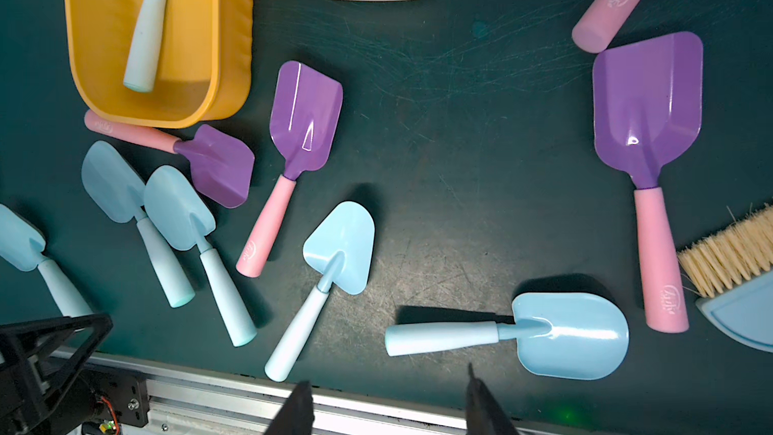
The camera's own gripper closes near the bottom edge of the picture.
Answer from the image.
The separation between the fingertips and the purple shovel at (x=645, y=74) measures 28.3cm.
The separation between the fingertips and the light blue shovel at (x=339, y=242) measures 24.3cm.
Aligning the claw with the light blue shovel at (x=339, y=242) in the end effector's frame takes 4.4cm to the left and 8.5cm down.
